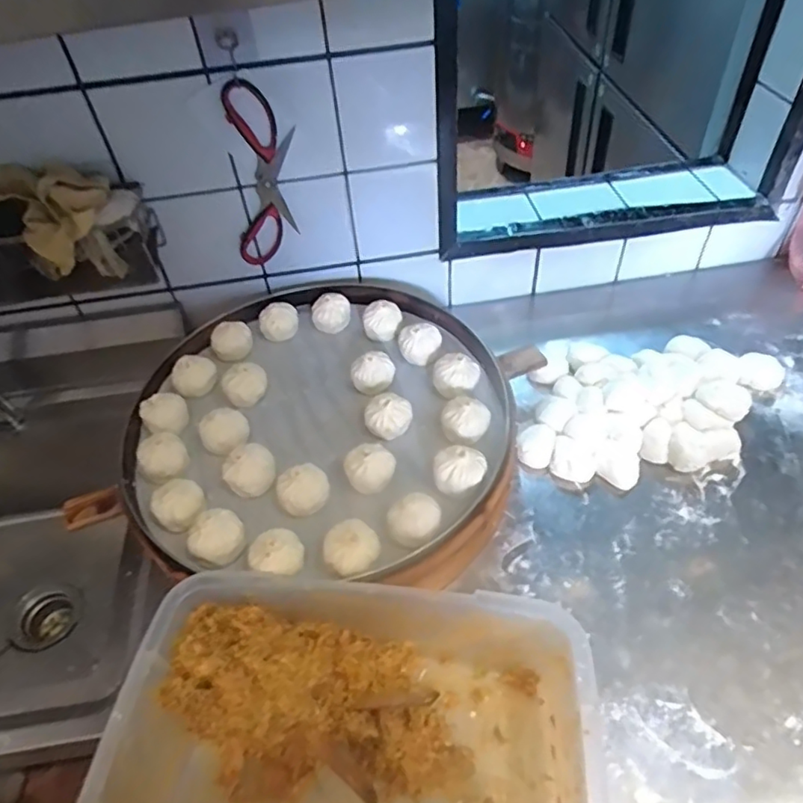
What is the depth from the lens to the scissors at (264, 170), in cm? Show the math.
Edges: (238, 76), (262, 265)
True size across the view ≈ 26.9 cm
Size in the image = √((262 - 238)² + (265 - 76)²) = 191 px
Focal length ≈ 590 px
Depth = focal length × true size / size in the image = 590 × 26.9 / 191 = 83.1 cm
